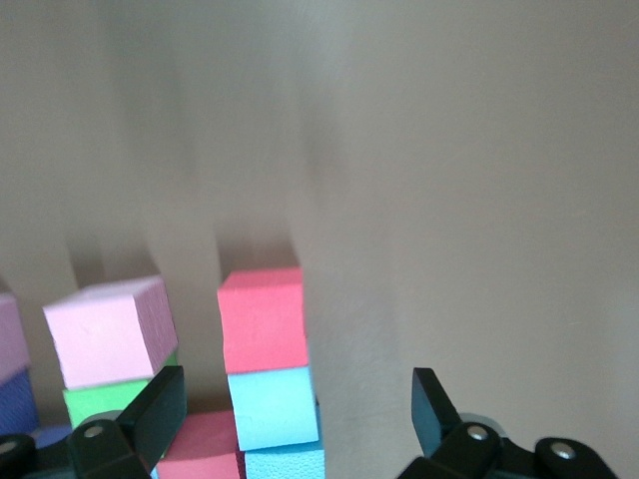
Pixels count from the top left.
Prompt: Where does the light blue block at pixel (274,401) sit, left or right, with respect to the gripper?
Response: That's left.

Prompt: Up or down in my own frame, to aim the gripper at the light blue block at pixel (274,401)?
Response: The gripper should go down.

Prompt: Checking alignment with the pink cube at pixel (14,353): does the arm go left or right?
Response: The answer is left.

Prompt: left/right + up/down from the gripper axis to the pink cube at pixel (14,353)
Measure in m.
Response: It's 0.241 m left and 0.040 m down.

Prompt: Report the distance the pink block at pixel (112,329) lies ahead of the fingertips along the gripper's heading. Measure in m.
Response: 0.104 m in the pointing direction.

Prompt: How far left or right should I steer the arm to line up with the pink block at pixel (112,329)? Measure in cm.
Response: Roughly 13.7 cm left.

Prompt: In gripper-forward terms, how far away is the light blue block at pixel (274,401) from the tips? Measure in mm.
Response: Approximately 104 mm.

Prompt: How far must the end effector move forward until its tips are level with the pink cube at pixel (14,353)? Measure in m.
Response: Around 0.145 m forward.

